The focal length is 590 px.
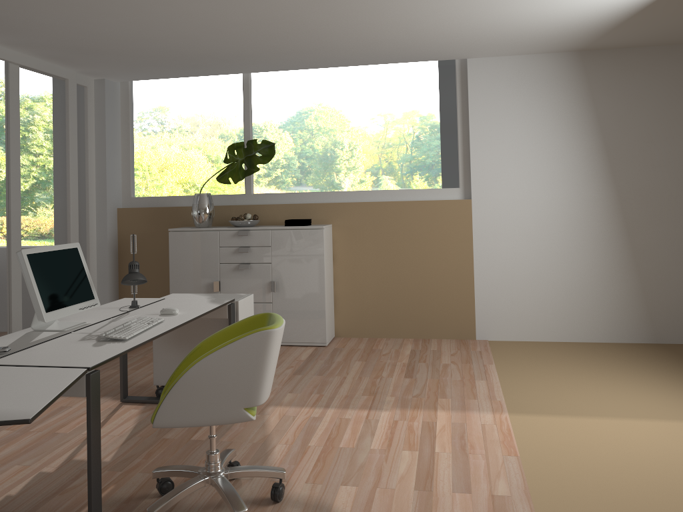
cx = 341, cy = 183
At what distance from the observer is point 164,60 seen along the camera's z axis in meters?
5.28

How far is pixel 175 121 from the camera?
242 inches

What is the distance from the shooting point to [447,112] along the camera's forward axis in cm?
564

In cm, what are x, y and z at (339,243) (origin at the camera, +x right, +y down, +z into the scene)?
(-2, 58, 570)

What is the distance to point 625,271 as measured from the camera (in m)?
5.22

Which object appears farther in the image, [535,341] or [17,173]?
[535,341]

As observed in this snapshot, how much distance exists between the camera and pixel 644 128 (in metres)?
5.22

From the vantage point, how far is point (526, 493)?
2.62 m

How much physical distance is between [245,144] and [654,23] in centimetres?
379

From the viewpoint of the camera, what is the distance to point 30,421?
178 centimetres

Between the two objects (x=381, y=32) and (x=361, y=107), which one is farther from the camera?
(x=361, y=107)

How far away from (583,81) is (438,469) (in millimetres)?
3790

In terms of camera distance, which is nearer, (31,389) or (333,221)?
(31,389)

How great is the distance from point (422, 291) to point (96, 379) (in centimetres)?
363

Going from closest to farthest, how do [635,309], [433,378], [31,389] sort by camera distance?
1. [31,389]
2. [433,378]
3. [635,309]

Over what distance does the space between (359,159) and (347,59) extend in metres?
0.98

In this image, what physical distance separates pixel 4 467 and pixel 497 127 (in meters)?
4.47

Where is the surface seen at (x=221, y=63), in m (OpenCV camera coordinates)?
(-1.11, -1.12, 5.44)

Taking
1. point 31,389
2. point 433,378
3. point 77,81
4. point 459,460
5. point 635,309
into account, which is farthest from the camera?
point 77,81

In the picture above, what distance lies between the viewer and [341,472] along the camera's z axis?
113 inches

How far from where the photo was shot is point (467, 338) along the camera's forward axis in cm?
546

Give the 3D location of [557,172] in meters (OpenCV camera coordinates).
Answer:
(1.96, -0.10, 5.34)

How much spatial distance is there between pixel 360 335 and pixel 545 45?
3.15 m
